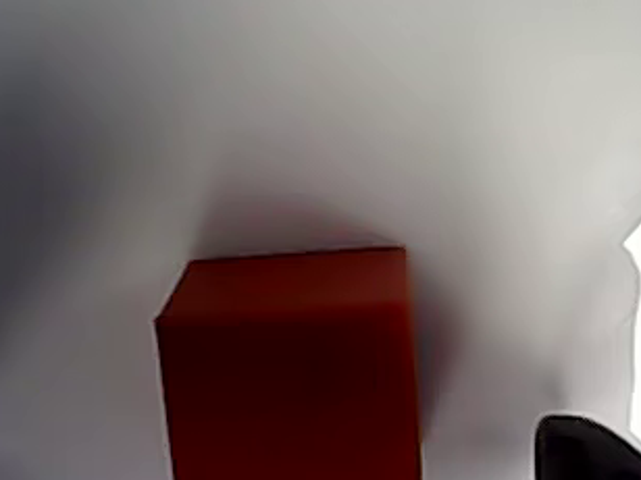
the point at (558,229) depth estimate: 10.1 centimeters
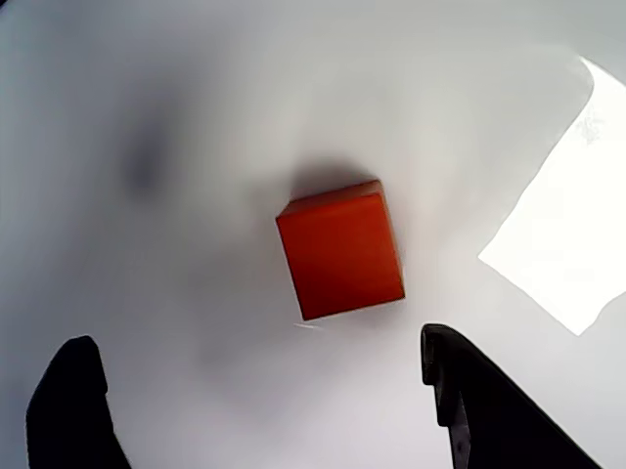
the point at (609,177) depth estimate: 11.2 centimeters
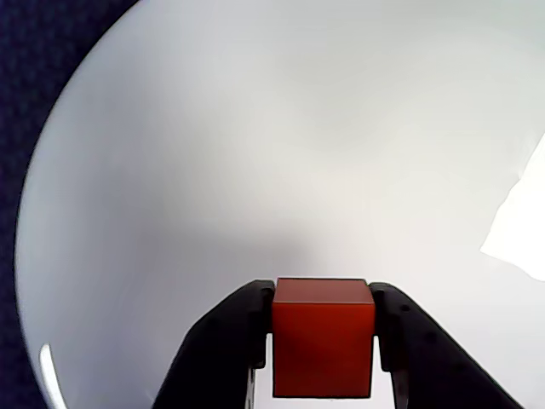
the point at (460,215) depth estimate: 14.6 centimeters
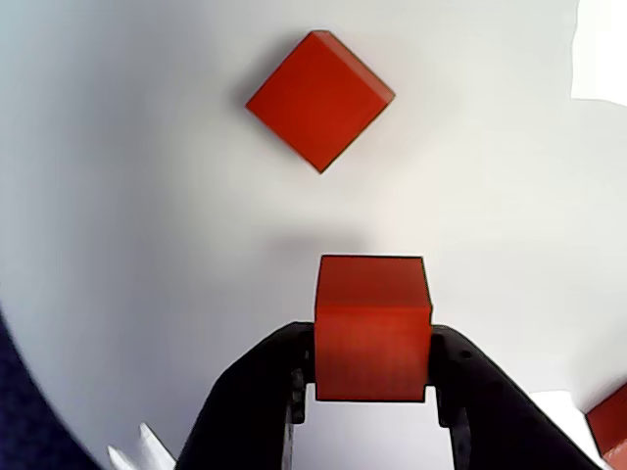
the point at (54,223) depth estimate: 14.3 centimeters
